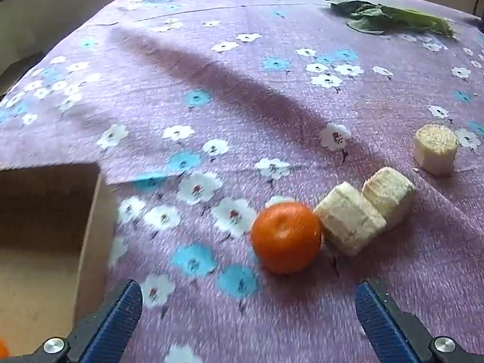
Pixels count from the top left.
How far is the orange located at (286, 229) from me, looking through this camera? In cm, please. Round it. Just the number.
14

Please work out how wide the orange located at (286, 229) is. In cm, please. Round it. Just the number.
3

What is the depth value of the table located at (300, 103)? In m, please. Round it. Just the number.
0.20

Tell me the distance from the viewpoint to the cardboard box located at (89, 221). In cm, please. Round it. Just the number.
13

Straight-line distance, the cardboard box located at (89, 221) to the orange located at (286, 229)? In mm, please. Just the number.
95

